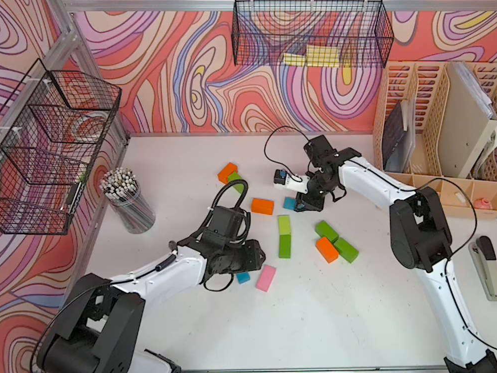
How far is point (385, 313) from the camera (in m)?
0.87
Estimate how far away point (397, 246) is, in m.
0.66
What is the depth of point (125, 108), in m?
1.18
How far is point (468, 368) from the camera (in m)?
0.65
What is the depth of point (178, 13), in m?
0.96
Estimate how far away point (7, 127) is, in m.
0.72
